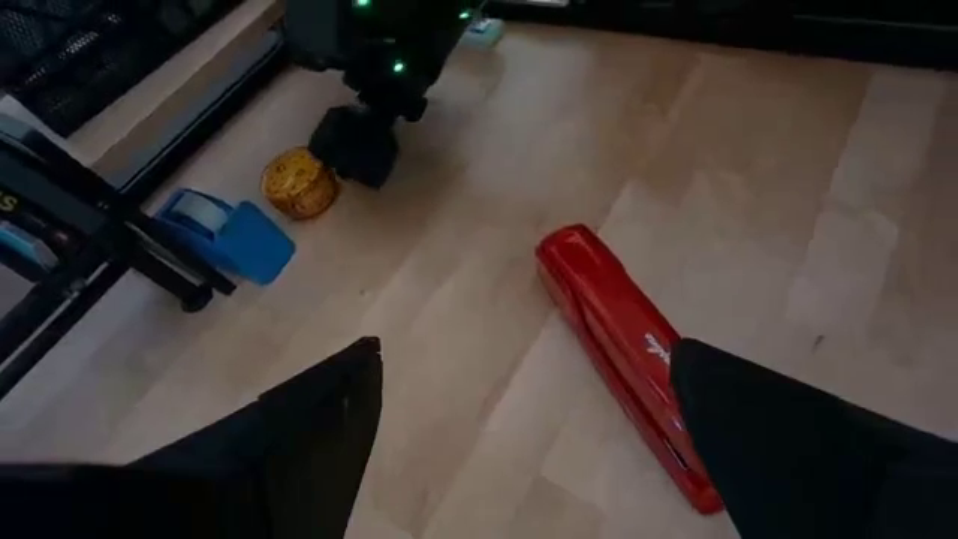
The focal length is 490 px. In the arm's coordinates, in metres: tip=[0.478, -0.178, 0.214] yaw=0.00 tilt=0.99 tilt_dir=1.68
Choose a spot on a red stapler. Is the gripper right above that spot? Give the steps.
Red stapler: at (626, 334)
Where the gripper would land: (559, 517)
Gap right in the image ≈ 0.046 m
Gap up in the image ≈ 0.082 m
Image right, in the arm's axes = (cos(yaw), sin(yaw)) = (cos(0.00), sin(0.00)) = (1.000, 0.000)
Image up, in the arm's axes = (-sin(yaw), cos(yaw)) = (0.000, 1.000)
Move = gap right × image right + gap up × image up = 0.046 × (1.000, 0.000) + 0.082 × (0.000, 1.000) = (0.046, 0.082) m
Goal = tip + move = (0.478, -0.178) + (0.046, 0.082) = (0.524, -0.096) m
Length of the move = √(0.046² + 0.082²) = 0.094 m
Lined up (within 0.02 m)? 0.094 ≥ 0.02, so no
